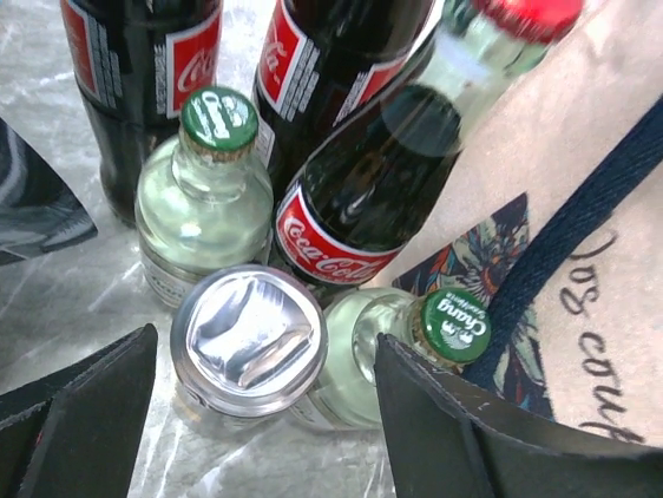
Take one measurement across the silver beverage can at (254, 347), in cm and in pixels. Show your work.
Physical size ~ 5.4 cm
Endpoints: (172, 354), (326, 342)
Apparent size = sqrt((326 - 172)**2 + (354 - 342)**2) = 154 px
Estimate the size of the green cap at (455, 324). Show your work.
Physical size ~ 2.5 cm
Endpoints: (455, 289), (455, 362)
Apparent size = 362 - 289 = 73 px
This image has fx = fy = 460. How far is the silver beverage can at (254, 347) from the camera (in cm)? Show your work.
Depth = focal length * physical size / apparent size = 460 * 5.4 / 154 = 16.1 cm
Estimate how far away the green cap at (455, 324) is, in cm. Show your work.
Depth = focal length * physical size / apparent size = 460 * 2.5 / 73 = 15.8 cm
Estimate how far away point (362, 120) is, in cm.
15.3
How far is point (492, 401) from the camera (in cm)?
8.9
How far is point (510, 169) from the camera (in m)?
0.20
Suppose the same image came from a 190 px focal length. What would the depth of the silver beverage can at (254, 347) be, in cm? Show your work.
Depth = focal length * physical size / apparent size = 190 * 5.4 / 154 = 6.7 cm
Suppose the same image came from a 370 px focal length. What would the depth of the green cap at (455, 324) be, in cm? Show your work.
Depth = focal length * physical size / apparent size = 370 * 2.5 / 73 = 12.7 cm
